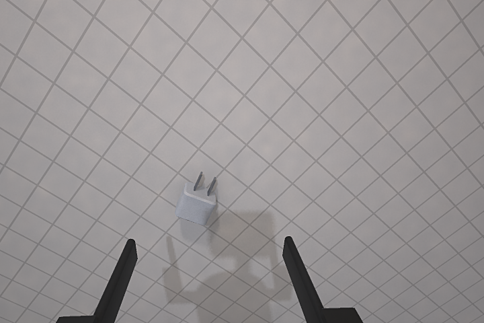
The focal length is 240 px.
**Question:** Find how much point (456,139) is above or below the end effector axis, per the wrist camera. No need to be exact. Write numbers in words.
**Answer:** two inches up

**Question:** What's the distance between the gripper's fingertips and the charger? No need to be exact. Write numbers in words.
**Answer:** two inches

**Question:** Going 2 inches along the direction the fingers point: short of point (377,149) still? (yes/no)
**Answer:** yes

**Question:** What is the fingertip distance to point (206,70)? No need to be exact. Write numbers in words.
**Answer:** five inches

